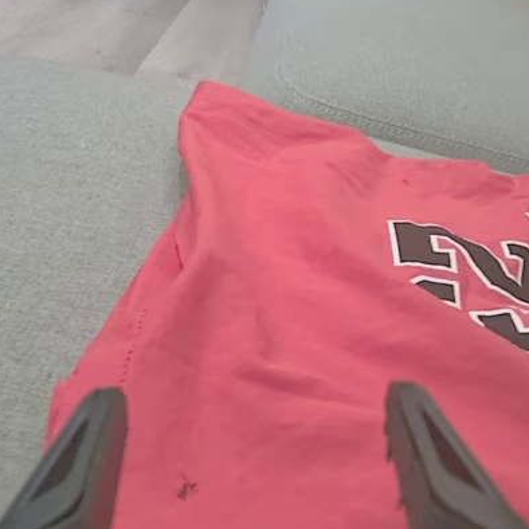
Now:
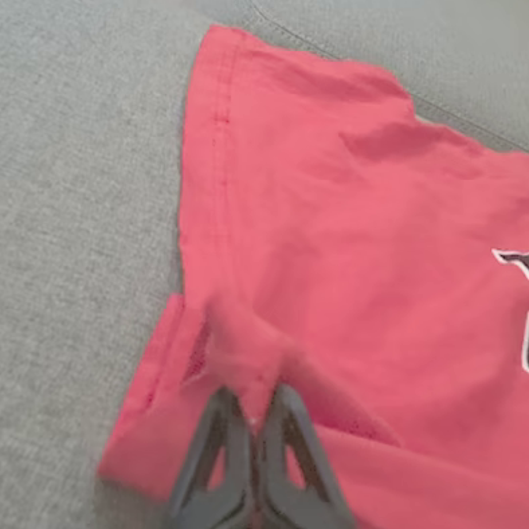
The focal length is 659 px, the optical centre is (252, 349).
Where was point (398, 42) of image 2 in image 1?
[423, 95]
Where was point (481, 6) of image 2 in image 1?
[503, 47]
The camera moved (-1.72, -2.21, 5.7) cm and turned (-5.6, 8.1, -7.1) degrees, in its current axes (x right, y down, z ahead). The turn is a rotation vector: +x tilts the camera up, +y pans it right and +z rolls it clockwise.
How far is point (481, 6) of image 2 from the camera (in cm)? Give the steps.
Same point in image 1: (503, 47)
Lens distortion: too large to triangulate
Estimated depth ≈ 74.0 cm
